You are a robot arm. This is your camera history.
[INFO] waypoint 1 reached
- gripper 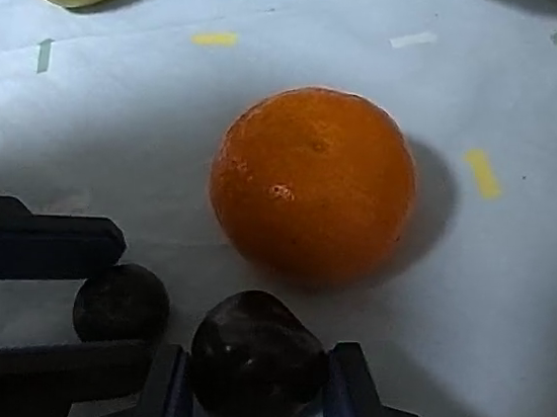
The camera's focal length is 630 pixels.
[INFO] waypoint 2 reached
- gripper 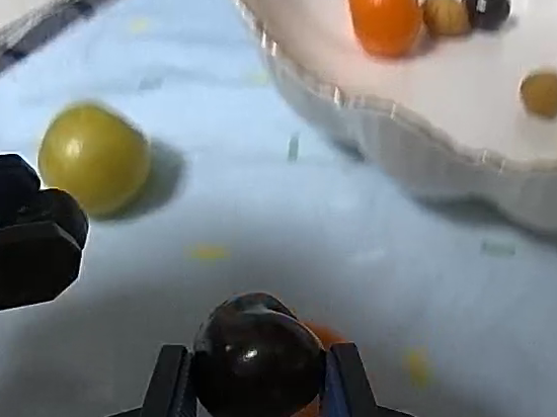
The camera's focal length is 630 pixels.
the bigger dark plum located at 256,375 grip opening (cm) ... 2.6
